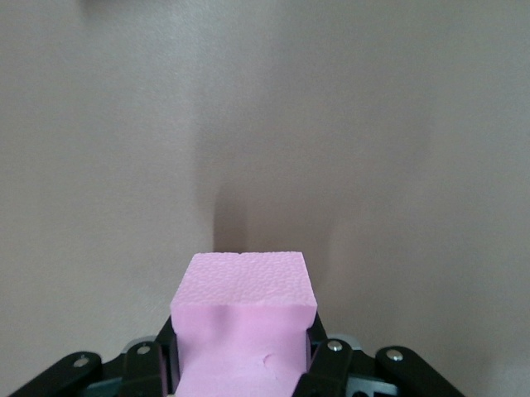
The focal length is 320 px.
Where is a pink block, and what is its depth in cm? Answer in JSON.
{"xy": [243, 308], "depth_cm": 12.7}
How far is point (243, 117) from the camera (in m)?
0.195
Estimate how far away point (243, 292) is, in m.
0.137
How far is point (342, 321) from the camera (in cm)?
22.0
